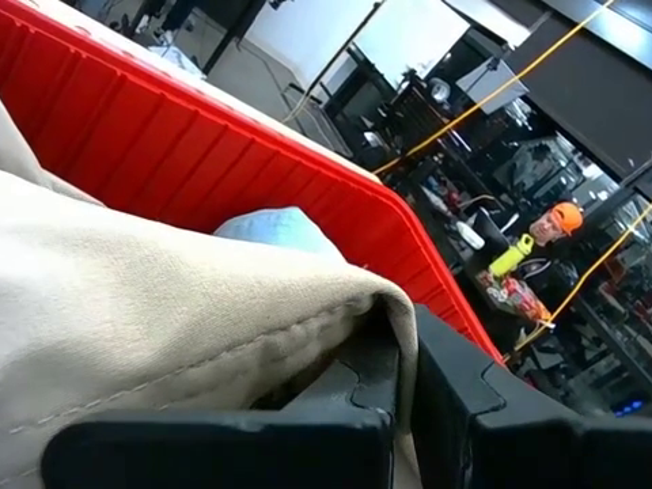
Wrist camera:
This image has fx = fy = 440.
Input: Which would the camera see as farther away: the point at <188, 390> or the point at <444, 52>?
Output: the point at <444, 52>
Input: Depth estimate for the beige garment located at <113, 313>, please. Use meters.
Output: 0.08 m
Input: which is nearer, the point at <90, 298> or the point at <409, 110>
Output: the point at <90, 298>
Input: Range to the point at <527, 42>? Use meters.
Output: 3.80 m
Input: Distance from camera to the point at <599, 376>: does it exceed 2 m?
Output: yes
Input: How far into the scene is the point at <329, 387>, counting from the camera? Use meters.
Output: 0.06 m
